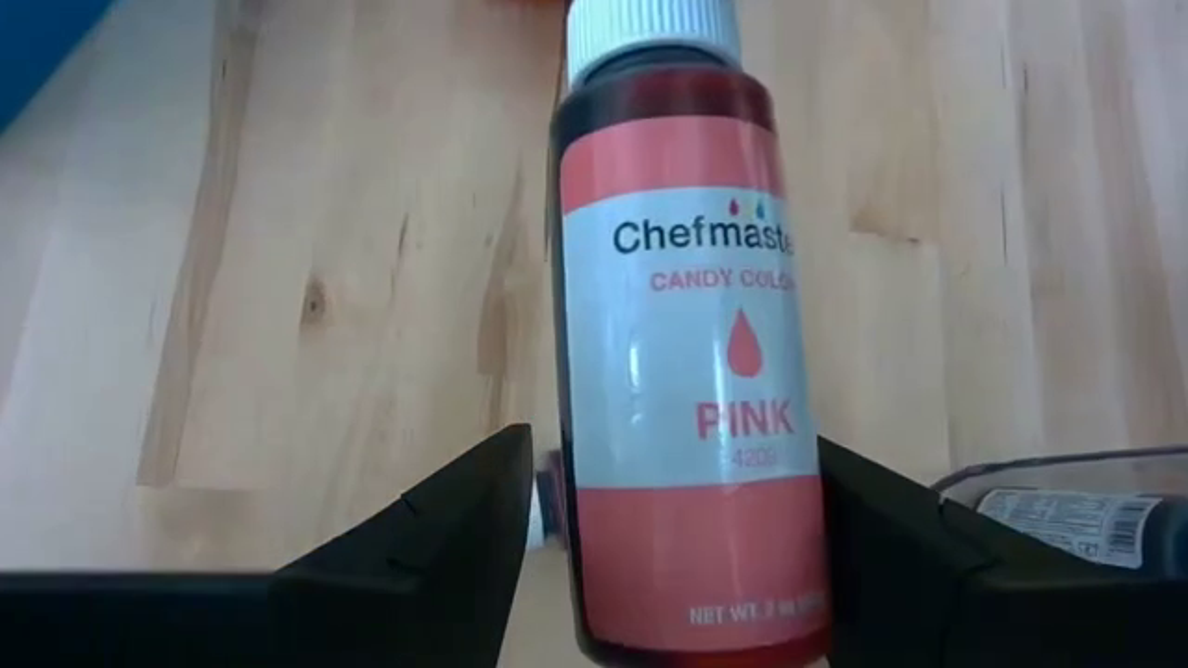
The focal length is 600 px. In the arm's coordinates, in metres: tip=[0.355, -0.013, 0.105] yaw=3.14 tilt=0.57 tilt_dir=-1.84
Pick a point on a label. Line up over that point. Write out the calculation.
Label: pixel (704, 353)
Going straight down, the gripper lands at: (655, 444)
Error right in the image ≈ -0.005 m, ignoring height (the point only appears right of the landing spot because of the viewpoint)
Error up in the image ≈ 0.009 m
Image right, in the arm's axes = (cos(yaw), sin(yaw)) = (cos(3.14), sin(3.14)) = (-1.000, 0.002)
Image up, in the arm's axes = (-sin(yaw), cos(yaw)) = (-0.002, -1.000)
Move = error right · image right + error up · image up = -0.005 · (-1.000, 0.002) + 0.009 · (-0.002, -1.000) = (0.005, -0.009) m
Target = tip + move = (0.355, -0.013) + (0.005, -0.009) = (0.360, -0.022) m
Length of the move = √(0.005² + (-0.009)²) = 0.010 m
Already lined up (within 0.02 m)? 0.010 < 0.02, so yes
